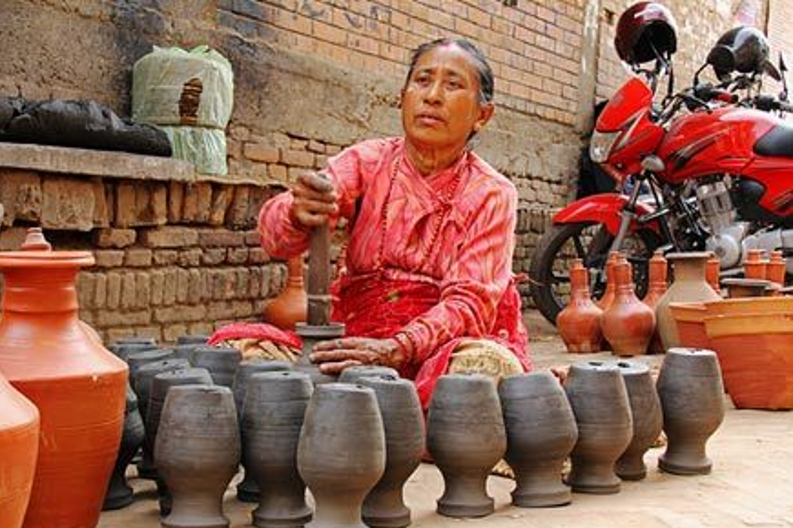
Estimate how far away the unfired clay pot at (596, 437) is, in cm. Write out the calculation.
Opposite edges: (596, 363), (602, 494)
Actual span ~ 31.9 cm
Apparent span = sqrt((602 - 596)**2 + (494 - 363)**2) = 131 px
Focal length ~ 990 px
Depth = focal length * actual span / apparent span = 990 * 31.9 / 131 = 241.1 cm
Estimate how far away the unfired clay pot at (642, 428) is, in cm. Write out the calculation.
Opposite edges: (641, 363), (639, 480)
Actual span ~ 30.1 cm
Apparent span = sqrt((641 - 639)**2 + (480 - 363)**2) = 117 px
Depth = focal length * actual span / apparent span = 990 * 30.1 / 117 = 254.7 cm
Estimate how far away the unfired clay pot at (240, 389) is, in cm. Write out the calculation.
Opposite edges: (271, 360), (237, 499)
Actual span ~ 33.9 cm
Apparent span = sqrt((271 - 237)**2 + (499 - 360)**2) = 143 px
Depth = focal length * actual span / apparent span = 990 * 33.9 / 143 = 234.7 cm
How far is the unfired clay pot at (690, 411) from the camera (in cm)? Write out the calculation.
Opposite edges: (690, 348), (690, 475)
Actual span ~ 33.8 cm
Apparent span = 475 - 348 = 127 px
Depth = focal length * actual span / apparent span = 990 * 33.8 / 127 = 263.5 cm
